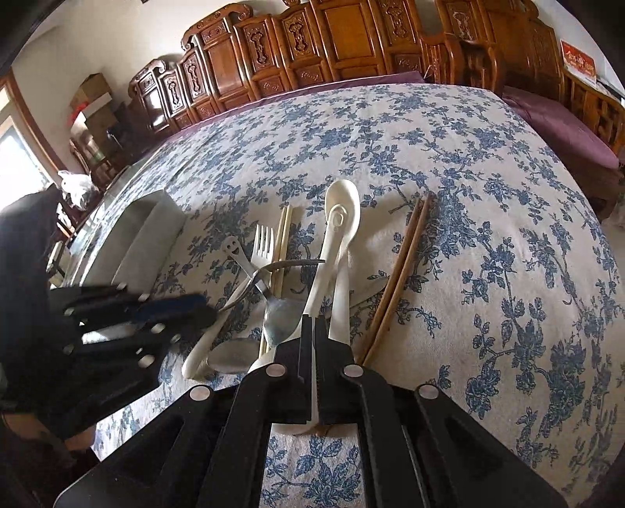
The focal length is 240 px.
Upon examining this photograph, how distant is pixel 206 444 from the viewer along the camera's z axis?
51mm

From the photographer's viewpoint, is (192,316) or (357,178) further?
(357,178)

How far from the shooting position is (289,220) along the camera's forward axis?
0.766 feet

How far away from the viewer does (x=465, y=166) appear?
215mm

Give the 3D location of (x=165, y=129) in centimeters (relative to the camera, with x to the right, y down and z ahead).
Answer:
(-108.2, -100.0, 133.9)

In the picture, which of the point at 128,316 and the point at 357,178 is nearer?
the point at 128,316

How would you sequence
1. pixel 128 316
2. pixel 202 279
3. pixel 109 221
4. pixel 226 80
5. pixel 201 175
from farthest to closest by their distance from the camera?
pixel 226 80
pixel 109 221
pixel 201 175
pixel 202 279
pixel 128 316

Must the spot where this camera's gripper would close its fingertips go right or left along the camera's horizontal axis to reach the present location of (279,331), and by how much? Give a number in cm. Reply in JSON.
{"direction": "left", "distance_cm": 2.3}

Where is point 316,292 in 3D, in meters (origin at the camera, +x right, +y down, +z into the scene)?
(0.004, 0.020, 0.169)

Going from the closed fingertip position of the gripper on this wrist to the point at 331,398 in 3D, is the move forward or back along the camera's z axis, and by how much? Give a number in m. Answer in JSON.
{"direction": "back", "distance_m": 0.058}

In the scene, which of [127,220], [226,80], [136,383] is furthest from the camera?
[226,80]

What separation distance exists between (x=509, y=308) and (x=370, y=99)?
1.456 feet

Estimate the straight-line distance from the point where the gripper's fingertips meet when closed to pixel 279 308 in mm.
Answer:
48

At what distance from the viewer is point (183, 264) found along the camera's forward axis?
0.828 feet

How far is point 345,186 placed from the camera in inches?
8.34

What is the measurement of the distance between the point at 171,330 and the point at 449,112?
466mm

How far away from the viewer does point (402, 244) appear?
182mm

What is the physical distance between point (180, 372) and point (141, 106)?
2074mm

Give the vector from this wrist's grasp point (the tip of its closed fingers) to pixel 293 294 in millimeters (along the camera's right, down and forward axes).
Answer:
(-15, -13, 59)

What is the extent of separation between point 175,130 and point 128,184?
1.085 metres

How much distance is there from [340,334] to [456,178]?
197 millimetres

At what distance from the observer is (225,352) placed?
163 mm

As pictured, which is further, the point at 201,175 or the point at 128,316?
the point at 201,175

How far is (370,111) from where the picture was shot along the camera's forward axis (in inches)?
13.74

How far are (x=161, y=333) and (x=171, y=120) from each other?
5.956ft

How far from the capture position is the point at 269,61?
90.9cm

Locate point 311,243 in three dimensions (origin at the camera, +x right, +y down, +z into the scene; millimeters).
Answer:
(1, -18, 212)
